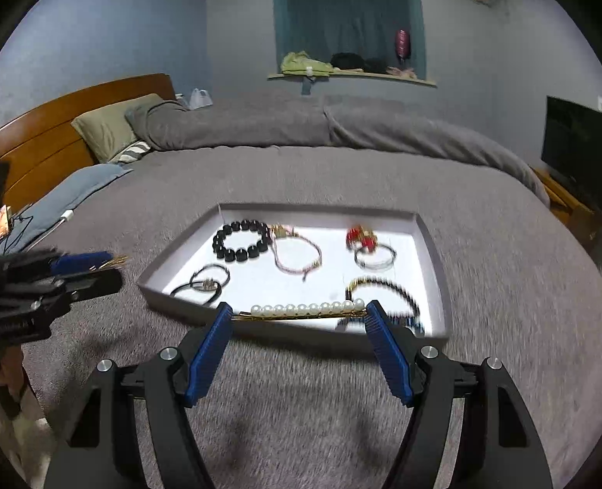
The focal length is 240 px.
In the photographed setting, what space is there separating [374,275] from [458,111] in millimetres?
2420

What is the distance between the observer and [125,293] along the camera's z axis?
0.24 metres

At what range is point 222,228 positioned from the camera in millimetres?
353

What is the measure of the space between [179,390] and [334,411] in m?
0.12

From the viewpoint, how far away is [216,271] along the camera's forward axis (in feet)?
0.89

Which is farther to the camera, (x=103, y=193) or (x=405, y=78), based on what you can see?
(x=405, y=78)

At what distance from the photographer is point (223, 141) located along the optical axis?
843mm

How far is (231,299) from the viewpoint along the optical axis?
0.23 m

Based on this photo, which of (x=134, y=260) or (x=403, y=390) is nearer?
(x=403, y=390)

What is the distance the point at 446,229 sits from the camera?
30.7 cm

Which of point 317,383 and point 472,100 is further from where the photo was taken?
point 472,100

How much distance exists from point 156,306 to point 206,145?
0.85 meters

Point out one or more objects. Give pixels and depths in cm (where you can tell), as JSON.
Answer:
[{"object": "dark television", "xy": [575, 148]}, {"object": "black bead bracelet", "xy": [241, 241]}, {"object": "black hair tie", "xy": [206, 282]}, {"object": "window shelf", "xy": [349, 72]}, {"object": "pearl hair pin", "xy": [306, 310], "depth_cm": 11.4}, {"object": "grey bed", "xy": [299, 179], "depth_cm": 49.8}]

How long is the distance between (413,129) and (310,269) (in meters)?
0.64

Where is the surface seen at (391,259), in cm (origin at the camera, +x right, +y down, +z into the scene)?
(10.6, 1.7, 26.3)

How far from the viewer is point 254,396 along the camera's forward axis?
0.15m

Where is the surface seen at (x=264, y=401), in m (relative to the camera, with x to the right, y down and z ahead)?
(-0.026, 0.115, 0.147)

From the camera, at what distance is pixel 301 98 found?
117.6 centimetres
